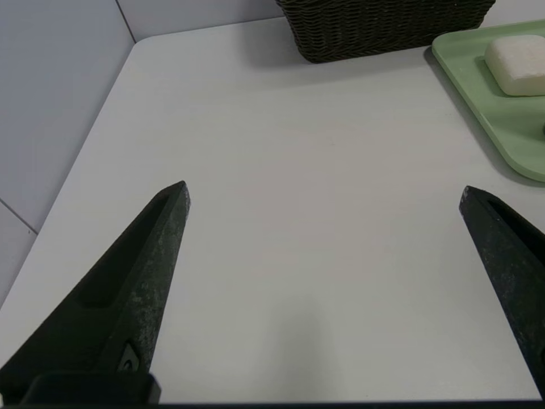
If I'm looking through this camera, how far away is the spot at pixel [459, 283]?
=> 243 mm
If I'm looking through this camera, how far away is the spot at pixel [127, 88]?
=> 512 mm
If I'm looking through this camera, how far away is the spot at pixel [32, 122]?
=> 366 mm
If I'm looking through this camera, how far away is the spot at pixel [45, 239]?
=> 344 mm
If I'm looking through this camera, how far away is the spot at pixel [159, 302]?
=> 95 mm
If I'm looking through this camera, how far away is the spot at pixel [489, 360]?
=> 207 mm
